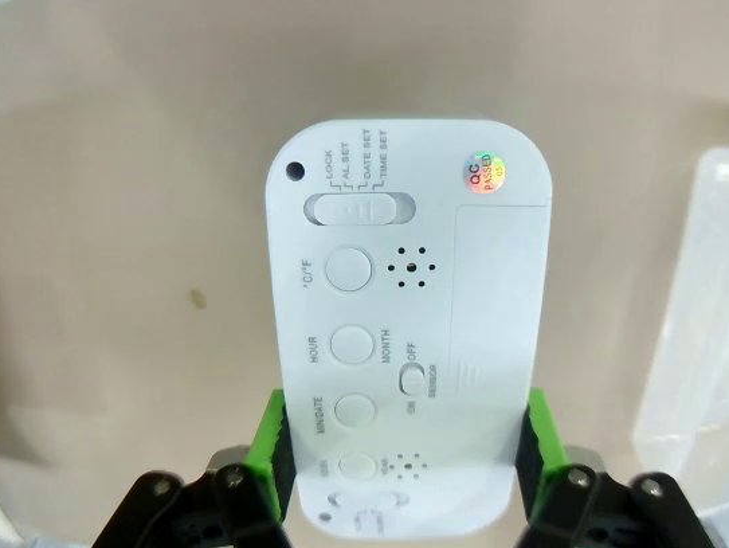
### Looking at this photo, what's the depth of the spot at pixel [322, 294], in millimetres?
Around 111 millimetres.

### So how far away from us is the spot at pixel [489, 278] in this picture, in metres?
The spot at pixel [489, 278] sits about 0.109 metres away.

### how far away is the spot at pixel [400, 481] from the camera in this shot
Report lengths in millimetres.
The spot at pixel [400, 481] sits about 129 millimetres away.

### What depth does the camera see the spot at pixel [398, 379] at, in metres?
Roughly 0.118 metres.

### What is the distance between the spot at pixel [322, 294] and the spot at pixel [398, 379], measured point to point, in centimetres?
2.9 centimetres

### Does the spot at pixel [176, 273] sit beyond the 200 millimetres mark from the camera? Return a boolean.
True

